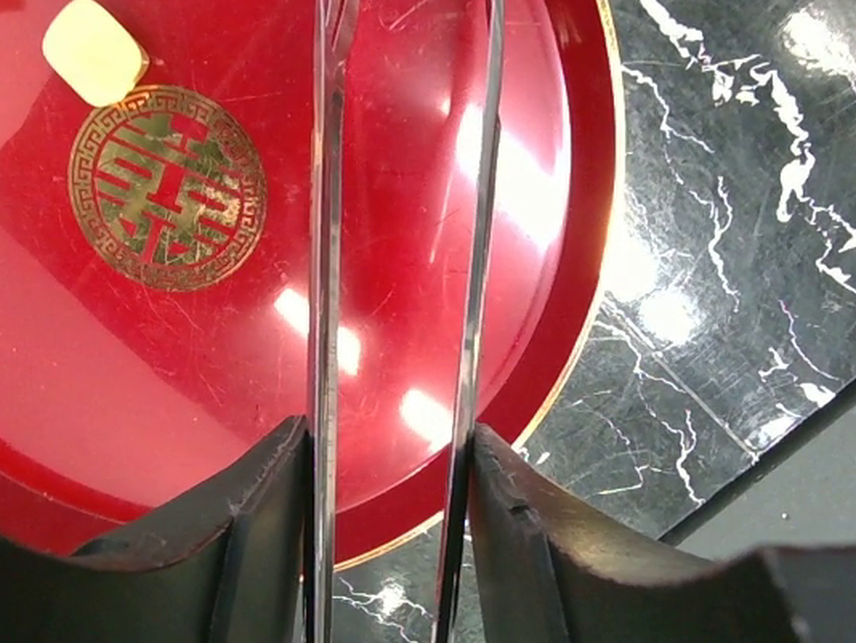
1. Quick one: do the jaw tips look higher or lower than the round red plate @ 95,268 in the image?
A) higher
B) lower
B
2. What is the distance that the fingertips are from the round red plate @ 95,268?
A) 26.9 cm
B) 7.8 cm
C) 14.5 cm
C
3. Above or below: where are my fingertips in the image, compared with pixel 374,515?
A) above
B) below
A
